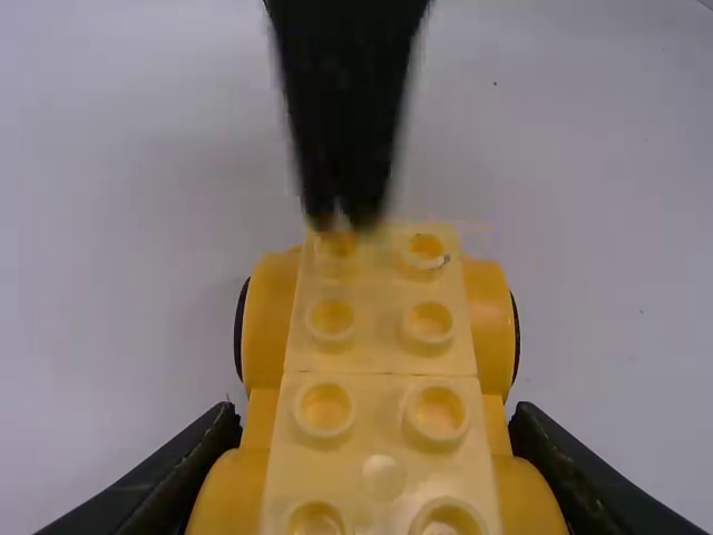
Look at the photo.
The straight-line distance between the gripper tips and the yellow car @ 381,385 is 0.033 m.
